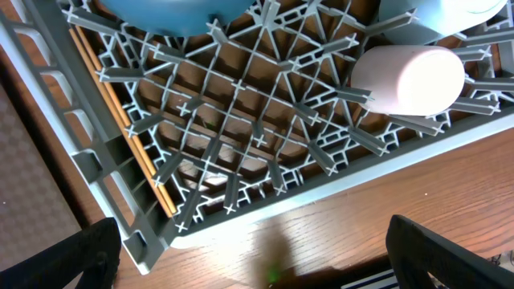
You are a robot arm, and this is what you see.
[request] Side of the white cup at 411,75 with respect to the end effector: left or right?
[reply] right
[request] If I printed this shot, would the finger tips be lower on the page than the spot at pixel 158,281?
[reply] no
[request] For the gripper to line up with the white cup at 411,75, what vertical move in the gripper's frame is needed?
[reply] up 3.4cm
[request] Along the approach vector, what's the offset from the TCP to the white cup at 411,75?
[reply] about 14.7cm
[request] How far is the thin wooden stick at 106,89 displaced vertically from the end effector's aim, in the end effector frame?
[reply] up 0.5cm
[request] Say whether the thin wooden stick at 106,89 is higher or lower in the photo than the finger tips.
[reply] higher
